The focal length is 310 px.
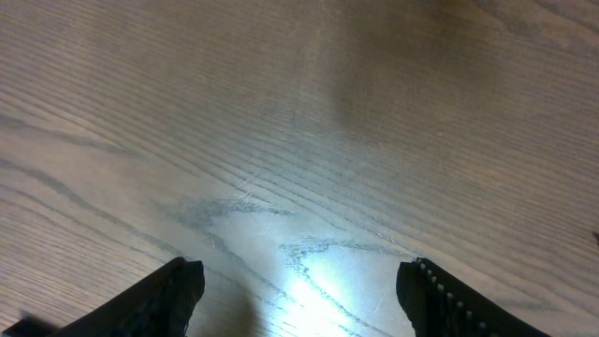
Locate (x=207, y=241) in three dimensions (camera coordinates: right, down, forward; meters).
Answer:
(-0.083, 0.064, 0.268)

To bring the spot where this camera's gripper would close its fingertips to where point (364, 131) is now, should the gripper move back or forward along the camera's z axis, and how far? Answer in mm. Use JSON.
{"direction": "forward", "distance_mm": 142}

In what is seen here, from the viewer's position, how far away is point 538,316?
0.789 feet

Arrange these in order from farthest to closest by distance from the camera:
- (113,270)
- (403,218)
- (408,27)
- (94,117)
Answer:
1. (113,270)
2. (94,117)
3. (403,218)
4. (408,27)

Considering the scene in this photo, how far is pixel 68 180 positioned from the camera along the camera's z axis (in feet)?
0.911

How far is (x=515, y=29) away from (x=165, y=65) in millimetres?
267

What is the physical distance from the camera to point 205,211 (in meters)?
0.264

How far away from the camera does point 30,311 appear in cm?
30.5

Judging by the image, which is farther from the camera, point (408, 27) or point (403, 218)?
point (403, 218)

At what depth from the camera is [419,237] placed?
0.800 feet

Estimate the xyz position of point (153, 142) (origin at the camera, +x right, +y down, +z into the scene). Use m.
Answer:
(-0.128, -0.023, 0.261)

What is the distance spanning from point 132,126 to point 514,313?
353mm

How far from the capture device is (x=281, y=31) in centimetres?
23.4

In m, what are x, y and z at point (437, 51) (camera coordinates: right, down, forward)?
(0.100, -0.086, 0.222)

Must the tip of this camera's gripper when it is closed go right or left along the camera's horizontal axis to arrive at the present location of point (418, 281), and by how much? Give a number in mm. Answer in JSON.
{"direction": "right", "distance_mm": 36}

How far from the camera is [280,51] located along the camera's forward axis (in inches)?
9.31

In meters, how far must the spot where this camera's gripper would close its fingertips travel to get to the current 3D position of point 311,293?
0.183

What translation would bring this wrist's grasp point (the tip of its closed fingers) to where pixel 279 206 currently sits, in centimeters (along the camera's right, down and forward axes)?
(-1.8, -0.3, 16.0)

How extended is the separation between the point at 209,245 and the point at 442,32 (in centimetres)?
25.4

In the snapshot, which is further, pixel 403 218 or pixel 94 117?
pixel 94 117

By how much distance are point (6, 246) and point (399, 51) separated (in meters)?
0.406

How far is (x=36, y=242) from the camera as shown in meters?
0.292

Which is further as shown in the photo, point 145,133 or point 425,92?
point 145,133

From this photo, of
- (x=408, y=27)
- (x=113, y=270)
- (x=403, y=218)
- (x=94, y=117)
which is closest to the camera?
(x=408, y=27)

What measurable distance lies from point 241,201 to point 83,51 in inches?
7.35

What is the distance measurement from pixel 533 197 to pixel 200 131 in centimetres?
26.7

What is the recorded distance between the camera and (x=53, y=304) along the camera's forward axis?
300mm
